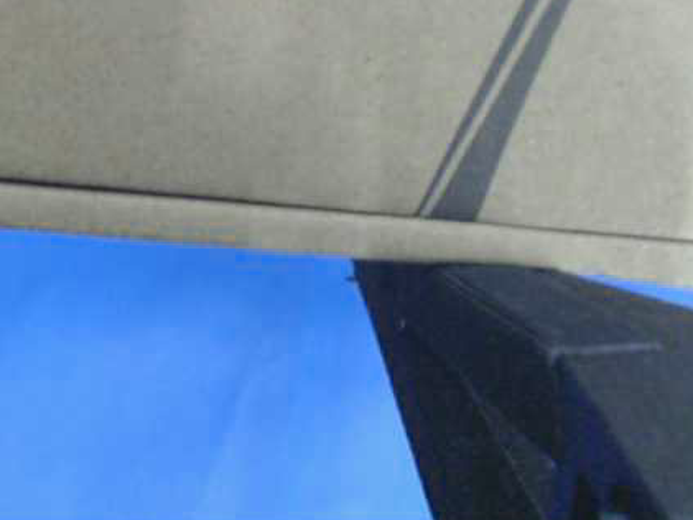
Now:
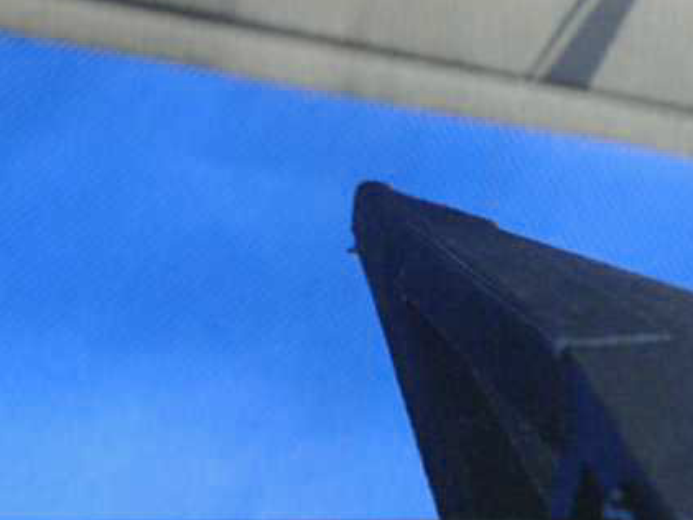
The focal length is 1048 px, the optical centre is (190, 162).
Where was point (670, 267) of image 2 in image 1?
hidden
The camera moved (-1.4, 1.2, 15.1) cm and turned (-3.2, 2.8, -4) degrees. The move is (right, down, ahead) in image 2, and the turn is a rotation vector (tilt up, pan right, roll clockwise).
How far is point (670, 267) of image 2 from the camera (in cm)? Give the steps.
In image 1: hidden, so can't triangulate
Depth by eye ≈ 20.0 cm
